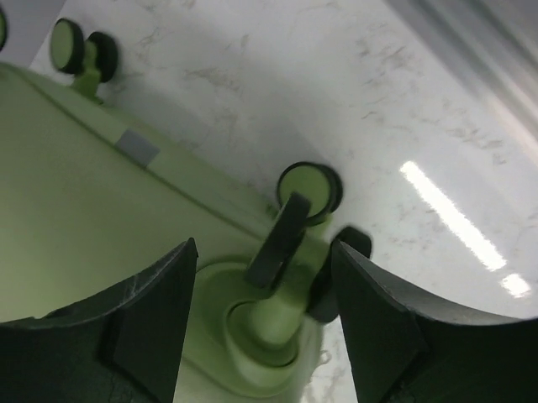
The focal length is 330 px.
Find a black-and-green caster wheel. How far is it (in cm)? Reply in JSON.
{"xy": [65, 49], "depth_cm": 33.1}
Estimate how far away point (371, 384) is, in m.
0.095
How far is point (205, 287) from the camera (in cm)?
18.7
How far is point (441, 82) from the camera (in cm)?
28.9
